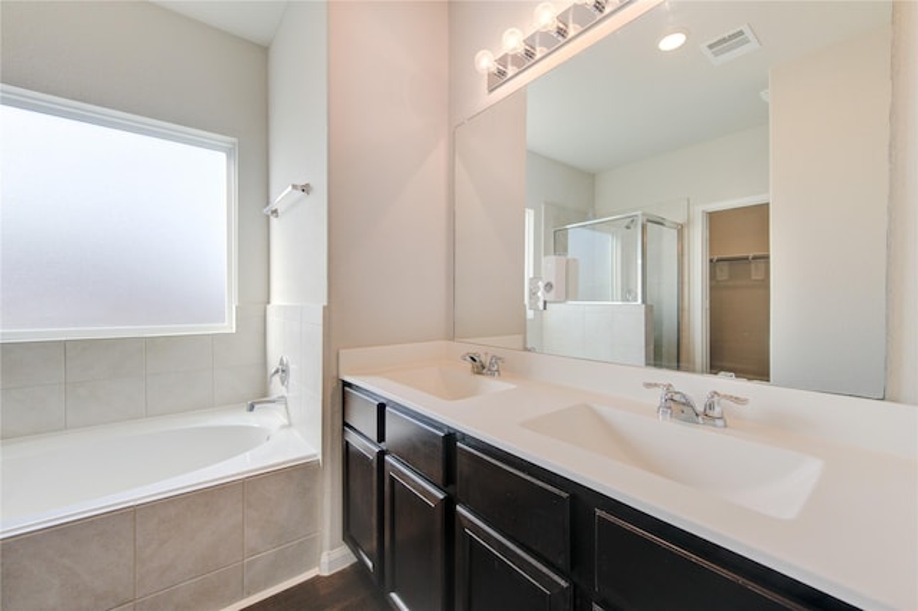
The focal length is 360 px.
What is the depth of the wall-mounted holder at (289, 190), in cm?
173.4
